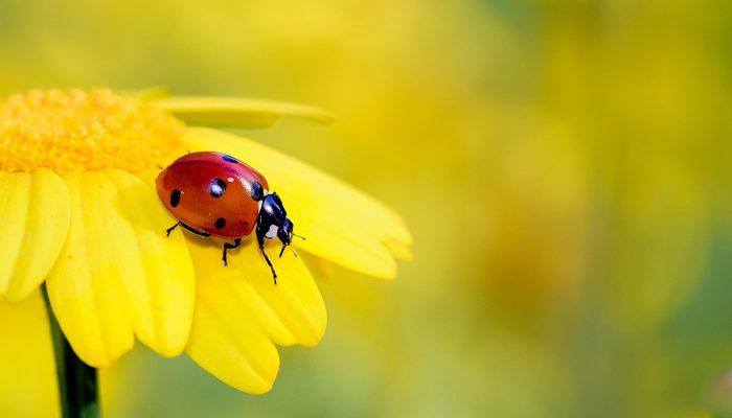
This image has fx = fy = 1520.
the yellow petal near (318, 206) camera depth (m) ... 0.073
